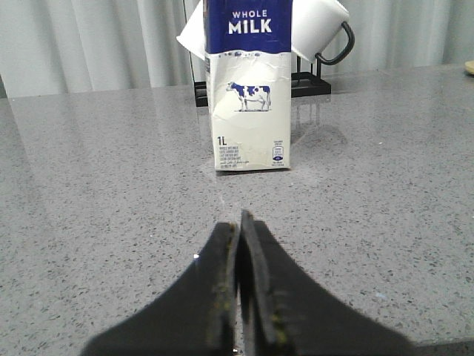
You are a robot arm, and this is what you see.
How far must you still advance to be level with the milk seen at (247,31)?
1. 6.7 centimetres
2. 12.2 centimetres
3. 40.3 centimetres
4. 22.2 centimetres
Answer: 4.
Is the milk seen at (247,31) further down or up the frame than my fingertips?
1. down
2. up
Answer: 2.
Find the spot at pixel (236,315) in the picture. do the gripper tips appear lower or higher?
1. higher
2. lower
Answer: 1.
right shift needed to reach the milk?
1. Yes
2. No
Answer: 1.
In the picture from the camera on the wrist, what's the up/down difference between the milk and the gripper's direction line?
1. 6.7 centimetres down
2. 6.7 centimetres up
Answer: 2.
